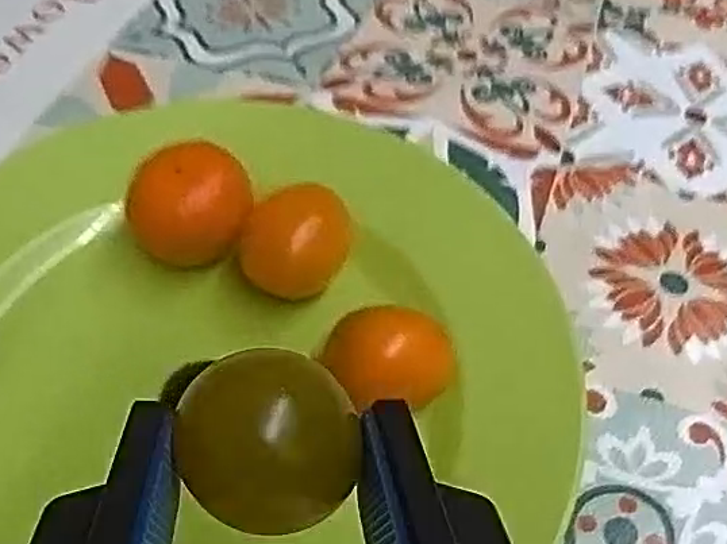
Q: In an unaltered print of this photo, which half, left or right, should you tell a friend to check for the part of the green plate at [19, 320]?
A: left
Q: If a crop mistakenly cut the part of the green plate at [19, 320] out of the photo, which half was removed, left or right?
A: left
